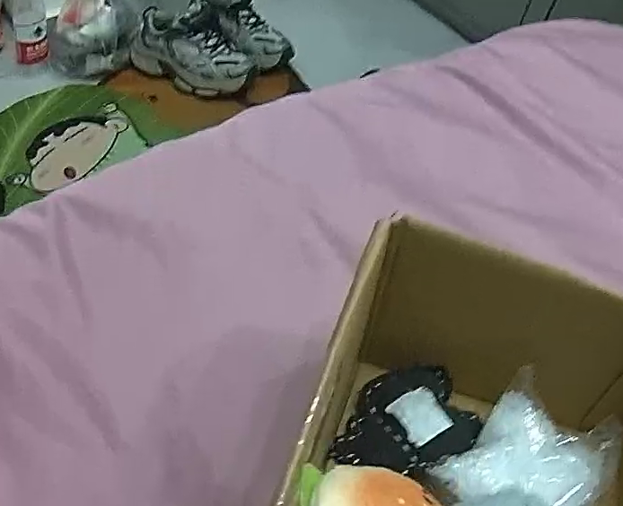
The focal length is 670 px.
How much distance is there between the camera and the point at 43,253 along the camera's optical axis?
13.27 inches

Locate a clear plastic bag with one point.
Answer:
(525,459)

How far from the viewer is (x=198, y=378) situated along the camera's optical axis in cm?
30.3

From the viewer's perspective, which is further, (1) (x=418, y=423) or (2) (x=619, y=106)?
(2) (x=619, y=106)

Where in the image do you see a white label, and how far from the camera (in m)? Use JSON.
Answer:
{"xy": [427, 417], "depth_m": 0.279}

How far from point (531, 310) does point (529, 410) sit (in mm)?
44

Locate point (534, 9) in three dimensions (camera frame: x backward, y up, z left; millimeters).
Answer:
(-1353, 557, -467)

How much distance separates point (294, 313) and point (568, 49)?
0.411m

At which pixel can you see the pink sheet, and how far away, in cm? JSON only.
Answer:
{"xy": [120, 330], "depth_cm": 31.4}

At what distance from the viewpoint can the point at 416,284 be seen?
28.1cm

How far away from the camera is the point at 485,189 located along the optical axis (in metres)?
0.419

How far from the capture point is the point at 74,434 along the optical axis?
0.274 m

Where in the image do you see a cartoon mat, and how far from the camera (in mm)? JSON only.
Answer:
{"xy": [68, 142], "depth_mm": 1063}

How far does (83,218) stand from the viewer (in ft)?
1.172

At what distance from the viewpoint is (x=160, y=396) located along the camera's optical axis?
0.294m

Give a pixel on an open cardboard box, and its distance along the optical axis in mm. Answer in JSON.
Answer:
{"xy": [537, 297], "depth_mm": 265}

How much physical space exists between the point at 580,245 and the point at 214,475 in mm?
265

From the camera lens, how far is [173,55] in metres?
1.151

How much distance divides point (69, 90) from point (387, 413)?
3.475 feet

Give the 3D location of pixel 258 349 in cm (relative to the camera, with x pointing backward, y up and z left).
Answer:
(-31.8, -4.6, 2.5)

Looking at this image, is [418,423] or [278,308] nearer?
[418,423]

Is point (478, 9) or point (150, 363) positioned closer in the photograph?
point (150, 363)
